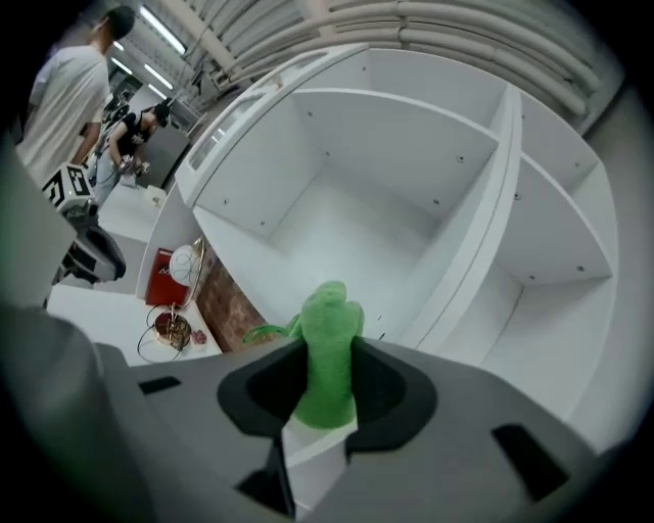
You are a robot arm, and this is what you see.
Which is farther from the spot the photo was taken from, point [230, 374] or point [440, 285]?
point [440, 285]
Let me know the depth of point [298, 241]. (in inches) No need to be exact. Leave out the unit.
17
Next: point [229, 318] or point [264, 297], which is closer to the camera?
point [264, 297]
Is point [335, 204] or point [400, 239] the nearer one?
point [400, 239]
